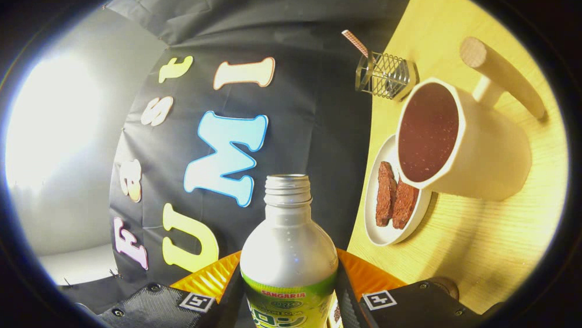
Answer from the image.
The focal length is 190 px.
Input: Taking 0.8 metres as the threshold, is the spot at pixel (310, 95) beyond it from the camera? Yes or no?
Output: no
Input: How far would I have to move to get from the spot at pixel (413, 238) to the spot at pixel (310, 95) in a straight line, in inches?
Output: Close to 22.6 inches.
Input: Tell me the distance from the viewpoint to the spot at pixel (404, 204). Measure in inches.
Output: 9.7 inches from the camera.
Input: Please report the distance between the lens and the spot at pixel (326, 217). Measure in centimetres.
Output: Somewhere near 55.1 centimetres.
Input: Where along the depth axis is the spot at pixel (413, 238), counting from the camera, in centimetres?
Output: It's 21.7 centimetres away.
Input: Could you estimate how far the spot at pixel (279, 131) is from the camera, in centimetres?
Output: Estimated at 60.9 centimetres.
